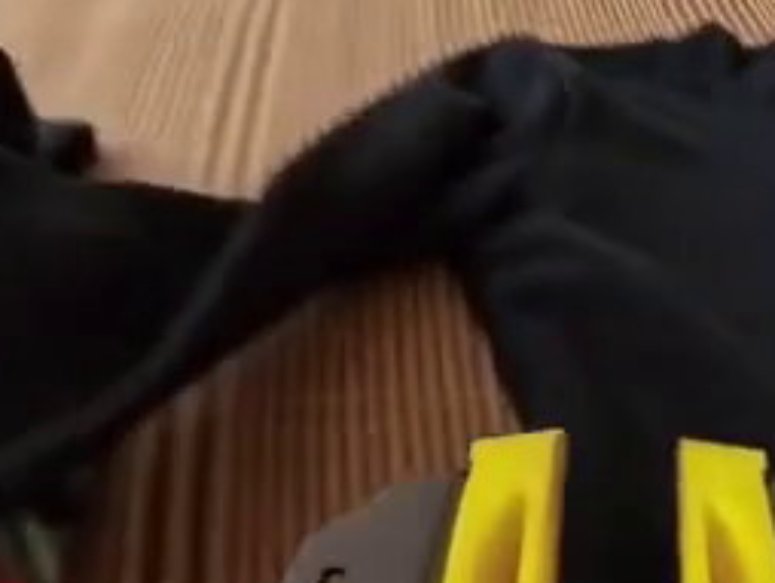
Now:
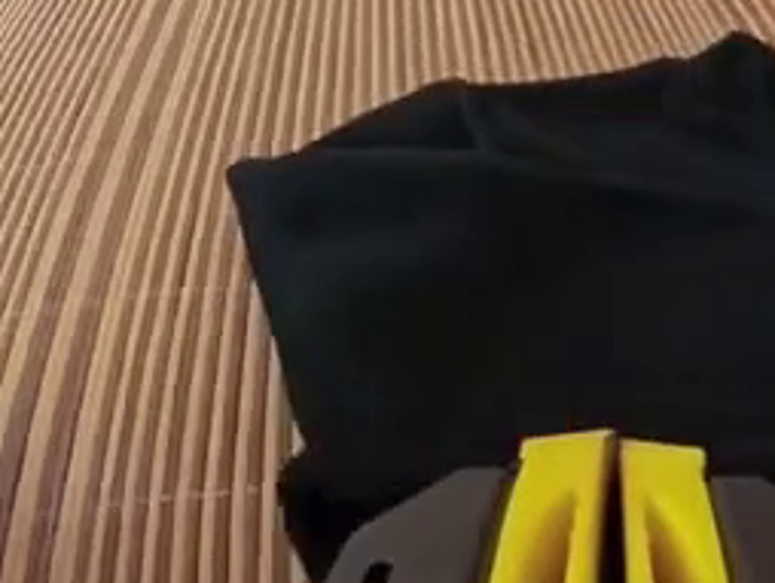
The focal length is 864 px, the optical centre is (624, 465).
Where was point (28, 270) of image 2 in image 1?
[180, 138]
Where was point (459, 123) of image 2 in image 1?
[473, 89]
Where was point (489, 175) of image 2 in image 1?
[496, 100]
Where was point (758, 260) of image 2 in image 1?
[665, 165]
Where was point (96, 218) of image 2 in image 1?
[225, 111]
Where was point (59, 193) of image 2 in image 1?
[195, 94]
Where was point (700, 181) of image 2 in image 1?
[633, 117]
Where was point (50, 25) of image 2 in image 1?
out of view
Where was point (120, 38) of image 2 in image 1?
out of view
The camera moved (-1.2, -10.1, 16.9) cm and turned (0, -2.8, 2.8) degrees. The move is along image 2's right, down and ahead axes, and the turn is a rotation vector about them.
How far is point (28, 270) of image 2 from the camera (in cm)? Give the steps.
Match in image 1: (180, 138)
Lens distortion: too large to triangulate
Depth ≈ 28.7 cm
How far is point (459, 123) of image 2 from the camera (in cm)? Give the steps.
Match in image 1: (473, 89)
Lens distortion: too large to triangulate
Depth ≈ 33.5 cm
